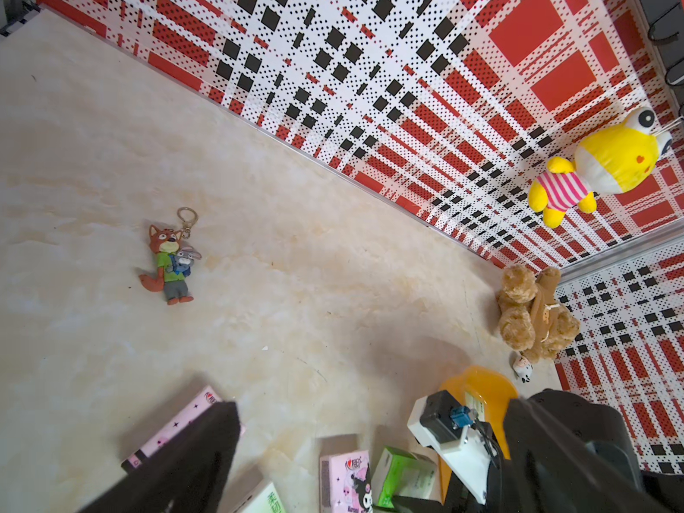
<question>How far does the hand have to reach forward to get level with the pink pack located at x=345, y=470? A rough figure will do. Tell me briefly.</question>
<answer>The pink pack located at x=345, y=470: 115 mm.</answer>
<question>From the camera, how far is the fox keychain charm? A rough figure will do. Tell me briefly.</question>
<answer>Looks like 299 mm.</answer>
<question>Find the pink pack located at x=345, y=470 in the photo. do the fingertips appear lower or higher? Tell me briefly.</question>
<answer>The fingertips are higher in the photo.</answer>
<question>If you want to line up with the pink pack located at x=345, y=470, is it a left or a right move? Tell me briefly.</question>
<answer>left</answer>
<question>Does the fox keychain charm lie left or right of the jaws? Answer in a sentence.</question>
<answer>I'm going with left.</answer>
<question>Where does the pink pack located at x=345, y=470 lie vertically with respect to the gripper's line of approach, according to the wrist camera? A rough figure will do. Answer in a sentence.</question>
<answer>That's 249 mm down, gripper frame.</answer>
